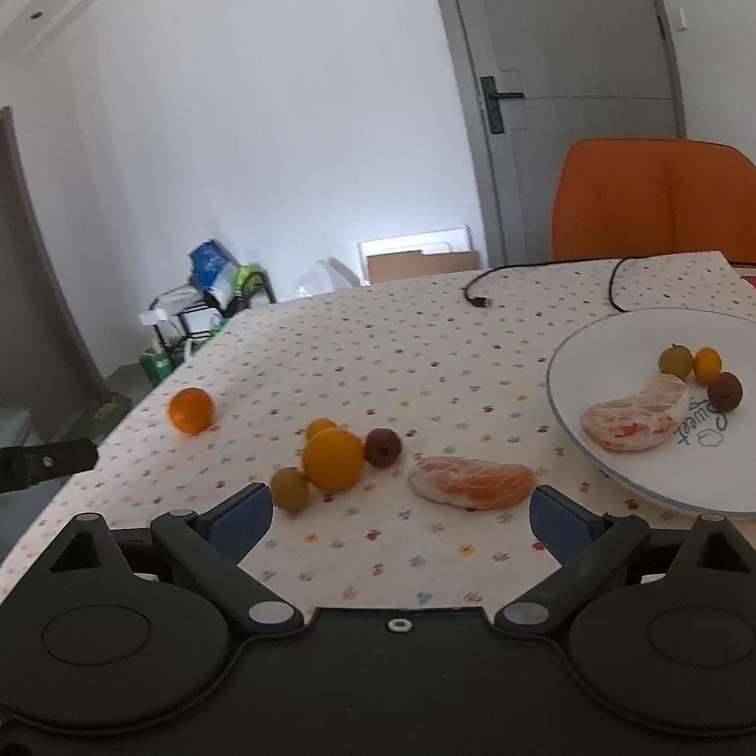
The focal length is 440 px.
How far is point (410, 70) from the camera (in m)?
1.332
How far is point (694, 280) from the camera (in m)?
0.410
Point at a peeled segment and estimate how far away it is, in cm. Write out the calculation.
Position in the image: (472, 481)
Edge pixels: (469, 510), (475, 459)
Size in pixels = sqrt((475 - 469)^2 + (510 - 459)^2) = 51 px
True size ≈ 2.8 cm
Depth = focal length * true size / size in pixels = 440 * 2.8 / 51 = 24.2 cm
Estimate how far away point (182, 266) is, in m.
1.969
